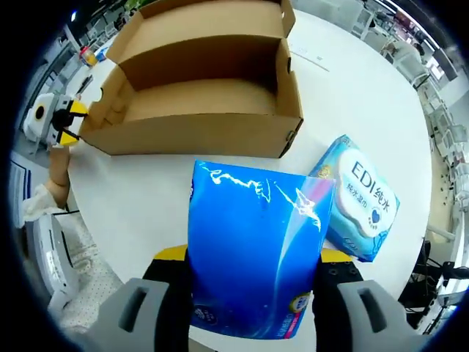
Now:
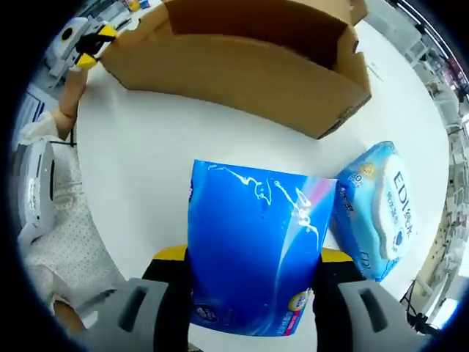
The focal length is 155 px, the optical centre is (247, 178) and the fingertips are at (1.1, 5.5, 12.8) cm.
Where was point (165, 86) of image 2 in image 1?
[144, 149]
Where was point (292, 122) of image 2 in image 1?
[253, 151]
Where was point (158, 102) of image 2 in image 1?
[142, 163]
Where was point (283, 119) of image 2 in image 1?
[245, 152]
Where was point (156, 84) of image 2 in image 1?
[135, 149]
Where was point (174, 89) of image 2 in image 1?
[152, 150]
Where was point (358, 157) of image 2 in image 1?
[320, 159]
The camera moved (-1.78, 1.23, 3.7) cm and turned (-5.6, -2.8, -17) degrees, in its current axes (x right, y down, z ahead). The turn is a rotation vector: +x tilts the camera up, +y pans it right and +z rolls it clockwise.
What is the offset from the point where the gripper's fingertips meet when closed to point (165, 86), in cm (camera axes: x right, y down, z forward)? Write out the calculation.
Same point in image 1: (144, 149)
Lens distortion: too large to triangulate
Depth by eye ≈ 14.1 cm
Right of the camera ≈ -9.7 cm
Down from the camera ≈ -11.0 cm
From the fingertips = (right, down, depth) - fingertips = (-9.7, -11.0, 14.1) - (1.1, 5.5, 12.8) = (-10.8, -16.5, 1.3) cm
Would the fingertips close on that exact spot? no
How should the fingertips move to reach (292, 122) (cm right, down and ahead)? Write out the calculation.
Same point in image 1: (253, 151)
Lens distortion: too large to triangulate
Depth by eye ≈ 14.4 cm
Right of the camera ≈ 4.5 cm
Down from the camera ≈ -5.7 cm
From the fingertips = (right, down, depth) - fingertips = (4.5, -5.7, 14.4) - (1.1, 5.5, 12.8) = (3.4, -11.2, 1.6) cm
Would the fingertips close on that exact spot? no
